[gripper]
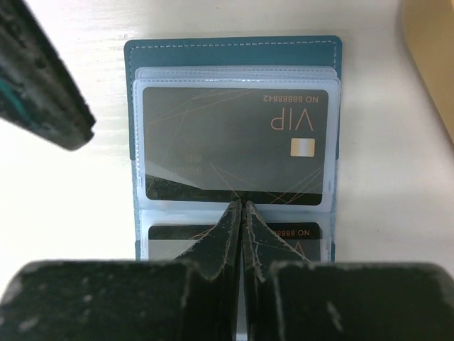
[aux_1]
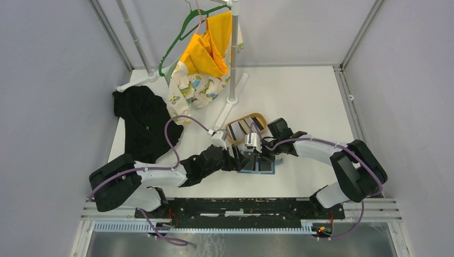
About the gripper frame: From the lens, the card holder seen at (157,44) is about 148 millimetres away.
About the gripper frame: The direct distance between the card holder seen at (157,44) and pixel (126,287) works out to 138 millimetres.
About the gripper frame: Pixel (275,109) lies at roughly 140 millimetres from the camera.
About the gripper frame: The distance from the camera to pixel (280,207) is 146 millimetres.
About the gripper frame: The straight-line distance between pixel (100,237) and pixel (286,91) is 122 millimetres.
